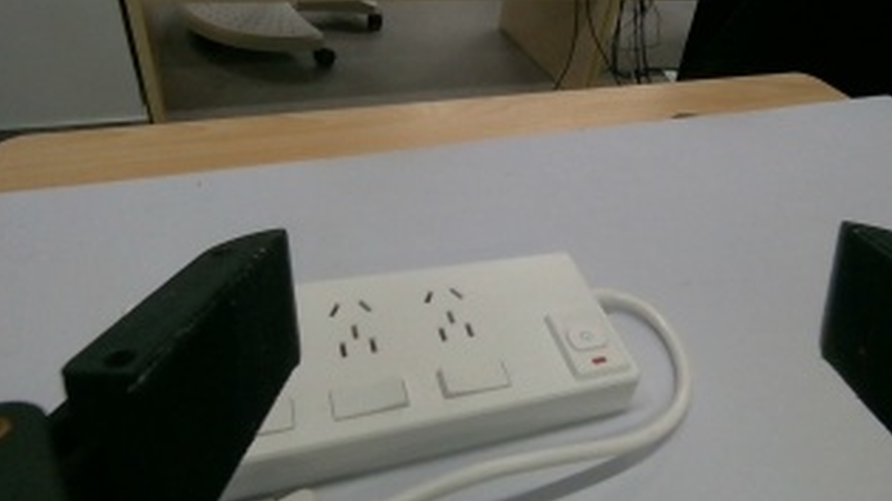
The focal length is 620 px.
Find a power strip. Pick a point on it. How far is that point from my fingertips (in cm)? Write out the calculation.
Where the fingertips would meet: pixel (551, 253), depth ≈ 11.2 cm
Power strip: pixel (443, 349), depth ≈ 26.9 cm
Forward = object depth - fingertip depth = 26.9 - 11.2 = 15.7 cm
Right of the fingertips ≈ -3.3 cm
Down from the fingertips ≈ 5.2 cm
Total distance = √(forward² + right² + down²) = √(15.7² + (-3.3)² + 5.2²) = 16.9 cm
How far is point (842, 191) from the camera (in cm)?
49.2
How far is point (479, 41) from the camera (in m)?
2.133
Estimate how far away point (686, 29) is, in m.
1.871
